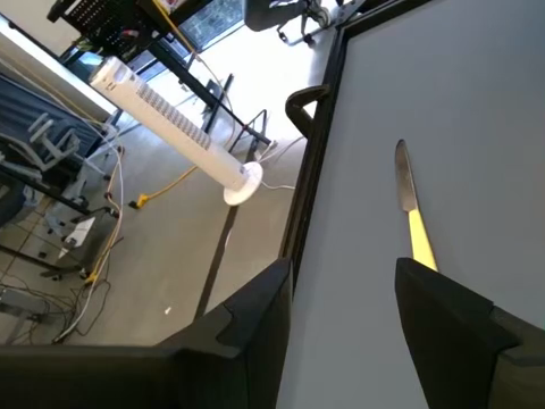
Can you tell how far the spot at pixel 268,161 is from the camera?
214.5 cm
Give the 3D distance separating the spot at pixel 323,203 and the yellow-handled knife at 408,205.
11.3 cm
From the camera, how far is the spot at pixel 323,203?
44.0 cm
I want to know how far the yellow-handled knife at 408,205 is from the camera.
35.4 cm
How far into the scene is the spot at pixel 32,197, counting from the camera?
345.2 cm
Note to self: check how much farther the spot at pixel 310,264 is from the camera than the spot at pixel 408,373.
12.5 cm
